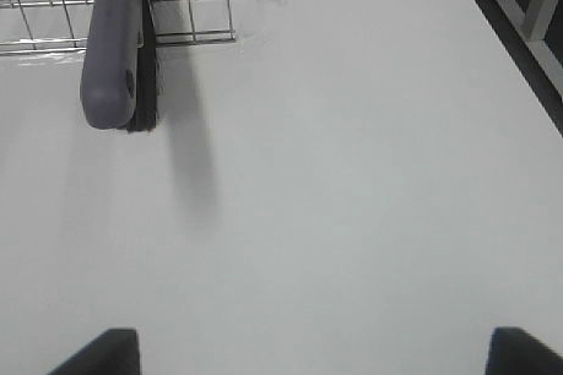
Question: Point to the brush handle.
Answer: column 114, row 33

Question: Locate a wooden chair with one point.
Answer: no wooden chair in this image

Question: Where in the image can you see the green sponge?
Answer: not in this picture

